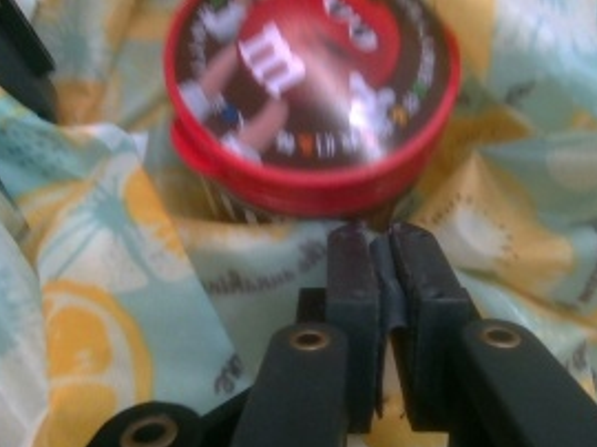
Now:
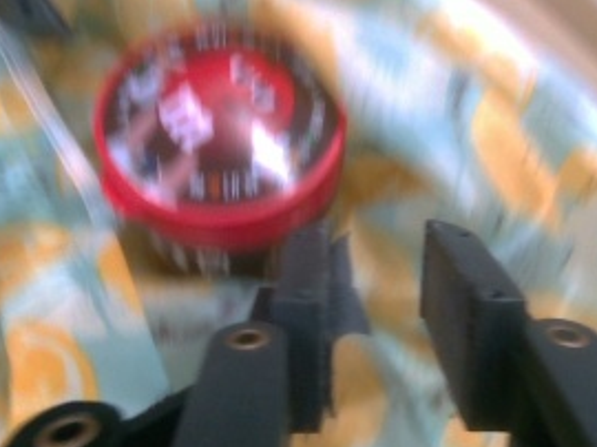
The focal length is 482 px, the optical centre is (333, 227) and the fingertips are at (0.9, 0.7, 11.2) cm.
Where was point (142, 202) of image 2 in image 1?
[220, 153]
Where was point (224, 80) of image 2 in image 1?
[316, 13]
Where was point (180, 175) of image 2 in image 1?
[265, 126]
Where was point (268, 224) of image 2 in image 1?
[363, 190]
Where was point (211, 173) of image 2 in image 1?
[301, 127]
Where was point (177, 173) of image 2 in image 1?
[263, 123]
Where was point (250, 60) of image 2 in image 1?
out of view
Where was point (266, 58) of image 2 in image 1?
out of view
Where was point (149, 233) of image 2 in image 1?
[222, 188]
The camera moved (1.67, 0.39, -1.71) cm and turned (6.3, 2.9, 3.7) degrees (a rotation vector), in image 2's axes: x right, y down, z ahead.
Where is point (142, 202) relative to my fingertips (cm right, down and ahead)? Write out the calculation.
Same point in image 1: (220, 153)
Lens distortion: small
Corrected for the turn = (220, 153) rotated by (-6.3, -2.9, -3.7) degrees = (192, 214)
Parallax in x = 192 − 142 = 50 px
Pixels from centre = 192 − 333 = -141 px
Depth = (focal length × move right − pixels from centre × move ahead) / parallax = (482 × 1.67 − (-141) × (-1.71)) / 50 = (804.94 − 241.11) / 50 = 563.83 / 50 = 11.3 cm
Right of the camera = (x − centre x) × depth / focal length = (142 − 333) × 11.3 / 482 = -4.5 cm
Down from the camera = (y − centre y) × depth / focal length = (202 − 227) × 11.3 / 482 = -0.6 cm
From the fingertips = (right, down, depth) − fingertips = (-4.5, -0.6, 11.3) − (0.9, 0.7, 11.2) = (-5.4, -1.3, 0.1) cm
Between the fingers? no
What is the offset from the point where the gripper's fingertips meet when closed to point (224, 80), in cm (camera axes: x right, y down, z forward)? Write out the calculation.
Same point in image 1: (316, 13)
Lens distortion: small
Corrected for the turn = (316, 13) rotated by (-6.3, -2.9, -3.7) degrees = (281, 75)
Parallax in x = 281 − 224 = 57 px
Pixels from centre = 281 − 333 = -52 px
Depth = (focal length × move right − pixels from centre × move ahead) / parallax = (482 × 1.67 − (-52) × (-1.71)) / 57 = (804.94 − 88.92) / 57 = 716.02 / 57 = 12.6 cm
Right of the camera = (x − centre x) × depth / focal length = (224 − 333) × 12.6 / 482 = -2.8 cm
Down from the camera = (y − centre y) × depth / focal length = (80 − 227) × 12.6 / 482 = -3.8 cm
From the fingertips = (right, down, depth) − fingertips = (-2.8, -3.8, 12.6) − (0.9, 0.7, 11.2) = (-3.7, -4.5, 1.4) cm
Between the fingers? no
